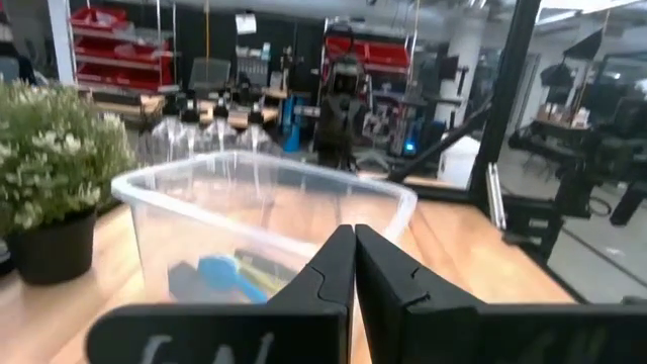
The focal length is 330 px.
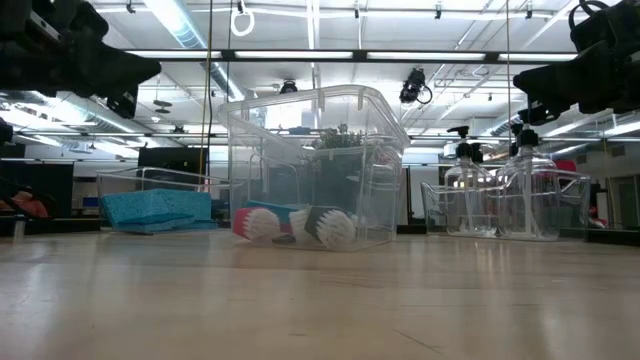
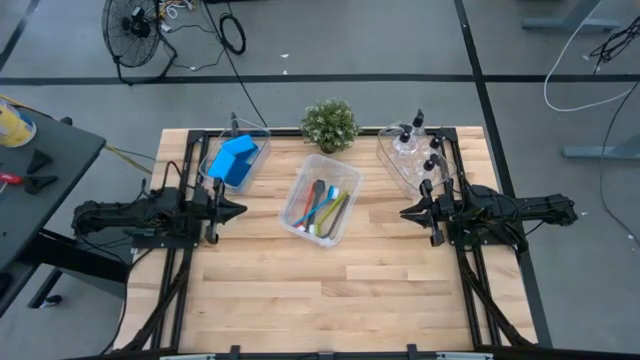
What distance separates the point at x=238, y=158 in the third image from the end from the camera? Around 43.0 cm.
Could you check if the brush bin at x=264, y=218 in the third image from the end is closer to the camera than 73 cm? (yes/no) Yes.
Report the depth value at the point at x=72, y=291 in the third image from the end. Around 36.2 cm.
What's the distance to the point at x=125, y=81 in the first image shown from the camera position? Around 456.2 cm.
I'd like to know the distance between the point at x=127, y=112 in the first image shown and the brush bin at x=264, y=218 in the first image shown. Around 191.5 cm.
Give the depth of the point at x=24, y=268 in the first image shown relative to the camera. Around 35.1 cm.
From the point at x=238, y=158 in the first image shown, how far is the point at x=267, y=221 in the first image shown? Around 10.3 cm.
